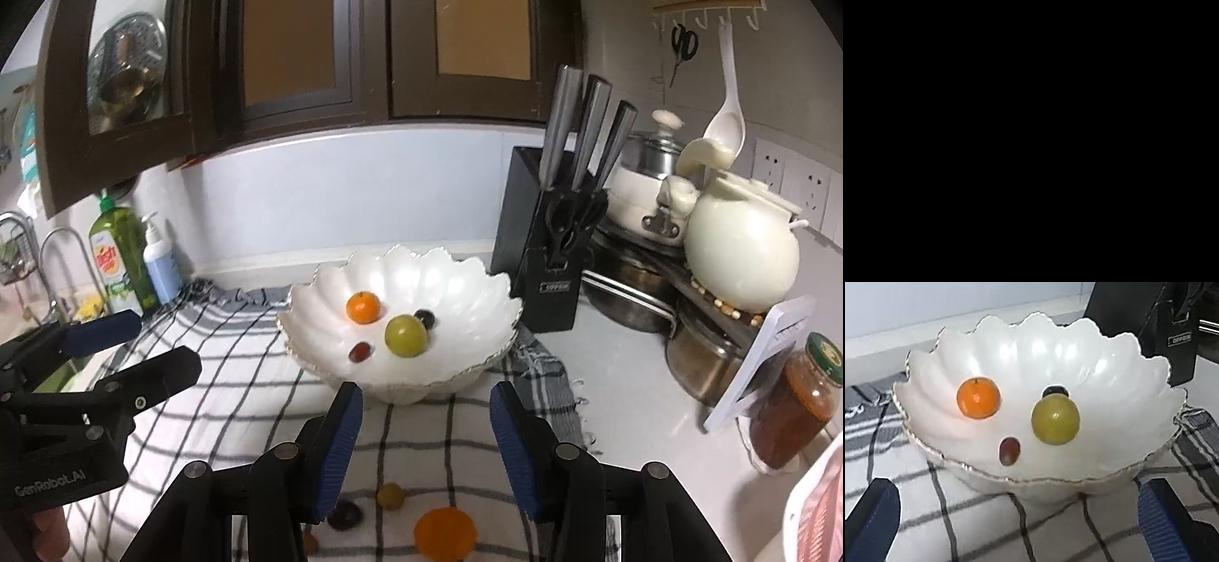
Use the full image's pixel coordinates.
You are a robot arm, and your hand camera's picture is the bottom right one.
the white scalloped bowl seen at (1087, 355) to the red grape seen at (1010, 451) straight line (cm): 17.3
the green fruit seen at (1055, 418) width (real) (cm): 4.6
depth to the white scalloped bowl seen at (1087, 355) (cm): 47.1
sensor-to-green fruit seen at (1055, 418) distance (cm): 36.6
